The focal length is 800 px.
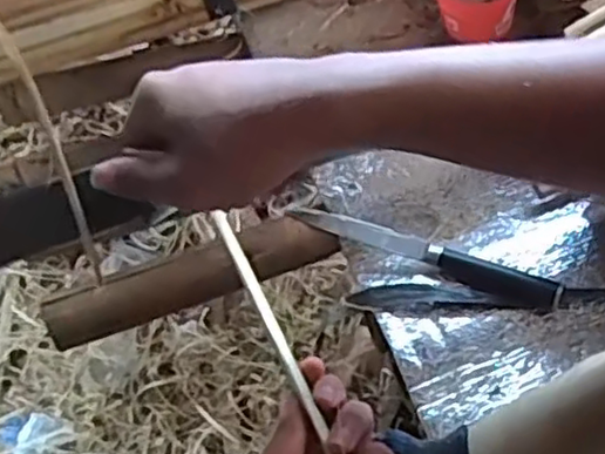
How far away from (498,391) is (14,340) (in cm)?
78.1

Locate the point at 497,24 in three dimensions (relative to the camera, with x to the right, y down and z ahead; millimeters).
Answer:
(166, -173, 667)

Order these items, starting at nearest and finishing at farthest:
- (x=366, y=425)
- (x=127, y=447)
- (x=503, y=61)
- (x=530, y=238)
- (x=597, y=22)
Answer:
1. (x=503, y=61)
2. (x=366, y=425)
3. (x=597, y=22)
4. (x=530, y=238)
5. (x=127, y=447)

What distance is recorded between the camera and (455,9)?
653 millimetres

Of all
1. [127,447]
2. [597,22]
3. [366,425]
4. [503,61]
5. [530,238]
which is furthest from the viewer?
[127,447]

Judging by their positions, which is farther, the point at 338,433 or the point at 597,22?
the point at 597,22

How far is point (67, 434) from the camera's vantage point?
3.545 ft

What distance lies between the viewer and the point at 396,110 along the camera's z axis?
379mm

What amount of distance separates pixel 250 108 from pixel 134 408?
786 millimetres

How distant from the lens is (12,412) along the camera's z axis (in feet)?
3.653

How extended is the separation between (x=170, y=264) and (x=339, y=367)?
51.6 centimetres

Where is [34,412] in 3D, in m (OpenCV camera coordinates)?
(-0.344, 0.243, 1.103)

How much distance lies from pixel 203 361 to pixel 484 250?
0.592 meters

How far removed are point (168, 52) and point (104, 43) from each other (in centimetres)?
6.1

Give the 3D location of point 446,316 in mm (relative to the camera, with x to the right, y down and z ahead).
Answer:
(109, 67, 592)

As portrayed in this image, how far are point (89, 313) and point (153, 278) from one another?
2.09 inches

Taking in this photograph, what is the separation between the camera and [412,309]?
23.55 inches

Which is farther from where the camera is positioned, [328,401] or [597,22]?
[597,22]

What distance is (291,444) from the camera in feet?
1.373

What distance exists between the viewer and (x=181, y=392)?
43.59 inches

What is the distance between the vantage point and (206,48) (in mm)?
755

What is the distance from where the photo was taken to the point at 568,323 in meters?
0.580

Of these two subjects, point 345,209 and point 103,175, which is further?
point 345,209
